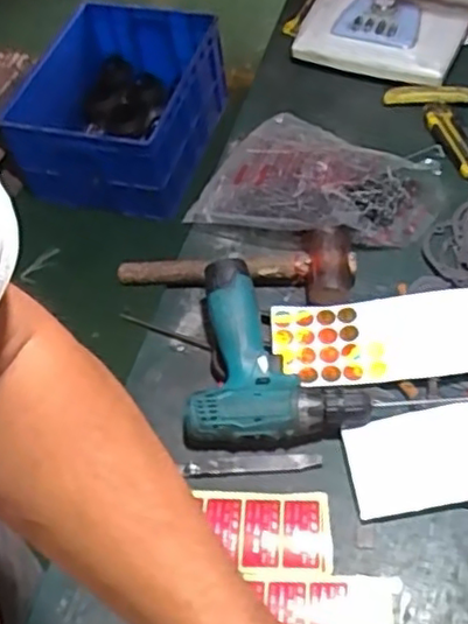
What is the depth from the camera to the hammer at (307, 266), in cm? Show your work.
Edge pixels: (119, 282), (351, 242)
Actual size across the line of sight ~ 28.0 cm
Size in the image = sqrt((351 - 119)**2 + (282 - 242)**2) = 235 px
Focal length ~ 720 px
Distance = focal length * actual size / size in the image = 720 * 28.0 / 235 = 85.8 cm
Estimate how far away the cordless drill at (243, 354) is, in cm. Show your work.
Edge pixels: (238, 258), (238, 448)
Actual size across the line of sight ~ 20.2 cm
Size in the image = 448 - 258 = 190 px
Distance = focal length * actual size / size in the image = 720 * 20.2 / 190 = 76.5 cm
